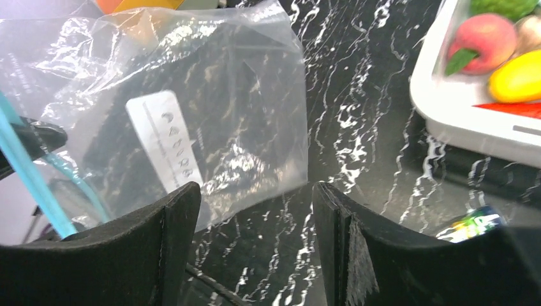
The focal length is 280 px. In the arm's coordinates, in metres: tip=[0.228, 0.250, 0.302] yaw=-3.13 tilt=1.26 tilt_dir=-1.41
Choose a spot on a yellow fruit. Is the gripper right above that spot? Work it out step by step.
Yellow fruit: at (515, 80)
Where the gripper would land: (343, 230)
Offset right in the image ≈ 0.226 m
Offset up in the image ≈ 0.158 m
Image right, in the arm's axes = (cos(yaw), sin(yaw)) = (cos(-3.13), sin(-3.13)) = (-1.000, -0.012)
Image up, in the arm's axes = (-sin(yaw), cos(yaw)) = (0.012, -1.000)
Move = offset right × image right + offset up × image up = 0.226 × (-1.000, -0.012) + 0.158 × (0.012, -1.000) = (-0.224, -0.161) m
Goal = tip + move = (0.228, 0.250) + (-0.224, -0.161) = (0.004, 0.089) m
Distance to move = √((-0.224)² + (-0.161)²) = 0.276 m
Lined up (within 0.02 m)? 0.276 ≥ 0.02, so no
